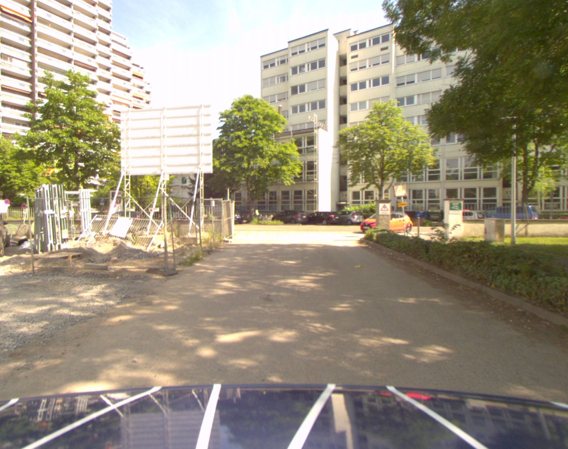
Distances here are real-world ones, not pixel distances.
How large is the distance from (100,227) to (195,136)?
7.27m

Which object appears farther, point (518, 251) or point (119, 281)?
point (518, 251)

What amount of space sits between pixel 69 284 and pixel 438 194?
4674 centimetres

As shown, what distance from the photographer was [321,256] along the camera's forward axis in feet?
40.4

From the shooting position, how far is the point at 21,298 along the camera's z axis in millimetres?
5957

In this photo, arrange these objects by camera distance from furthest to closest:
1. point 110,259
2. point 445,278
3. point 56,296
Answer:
point 110,259 > point 445,278 > point 56,296

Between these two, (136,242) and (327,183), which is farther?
(327,183)

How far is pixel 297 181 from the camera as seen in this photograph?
45917mm

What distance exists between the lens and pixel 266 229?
2818 centimetres

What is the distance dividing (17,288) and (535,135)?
14976mm

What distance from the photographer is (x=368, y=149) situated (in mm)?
39639

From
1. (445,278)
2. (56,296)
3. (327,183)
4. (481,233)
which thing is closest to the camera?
(56,296)

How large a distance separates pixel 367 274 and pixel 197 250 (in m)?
5.57

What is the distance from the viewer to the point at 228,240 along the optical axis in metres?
15.2

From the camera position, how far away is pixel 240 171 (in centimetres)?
3370

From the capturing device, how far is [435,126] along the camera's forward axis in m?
7.41

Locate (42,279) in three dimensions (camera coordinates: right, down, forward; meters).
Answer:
(-6.22, 1.41, 7.65)

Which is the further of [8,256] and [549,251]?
[549,251]

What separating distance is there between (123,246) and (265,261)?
540 centimetres

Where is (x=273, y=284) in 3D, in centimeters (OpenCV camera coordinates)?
(-32, 137, 785)

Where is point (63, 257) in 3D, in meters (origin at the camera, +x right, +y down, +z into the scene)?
(-6.97, 1.06, 9.53)

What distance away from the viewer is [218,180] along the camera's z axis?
37879 mm

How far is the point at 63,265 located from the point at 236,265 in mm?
4928
